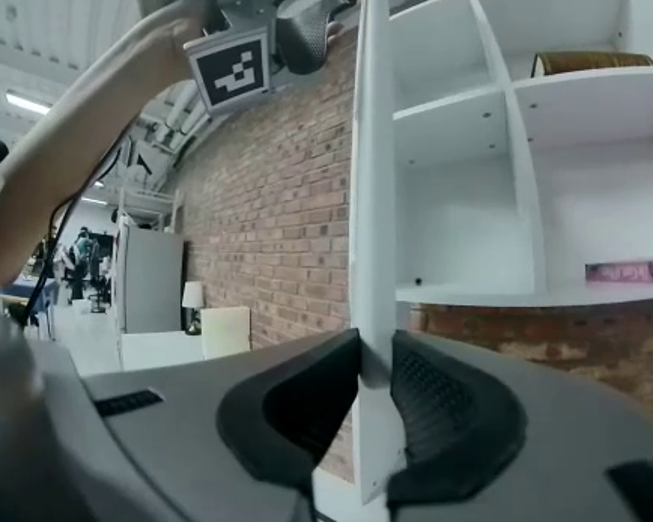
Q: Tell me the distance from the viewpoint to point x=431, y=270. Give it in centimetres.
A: 53.0 cm
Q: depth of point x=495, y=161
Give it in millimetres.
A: 401 mm
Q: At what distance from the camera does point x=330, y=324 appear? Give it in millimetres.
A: 862 mm
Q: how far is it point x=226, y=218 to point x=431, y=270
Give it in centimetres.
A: 140.4 cm
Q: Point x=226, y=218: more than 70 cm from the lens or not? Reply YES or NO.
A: YES
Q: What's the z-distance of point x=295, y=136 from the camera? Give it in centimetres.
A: 105.6 cm
